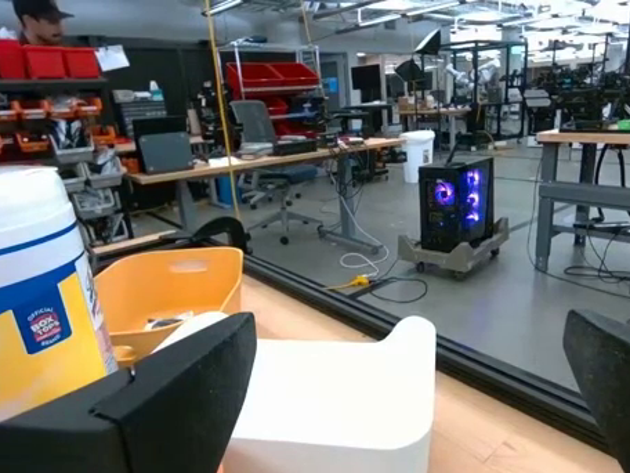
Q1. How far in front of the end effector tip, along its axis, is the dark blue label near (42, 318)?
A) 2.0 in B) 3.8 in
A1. A)

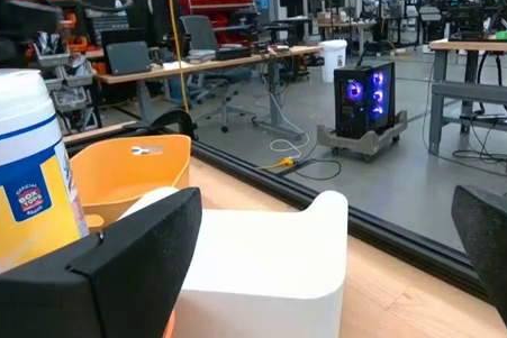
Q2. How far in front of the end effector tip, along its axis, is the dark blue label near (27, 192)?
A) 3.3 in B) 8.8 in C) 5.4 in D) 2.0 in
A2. D)

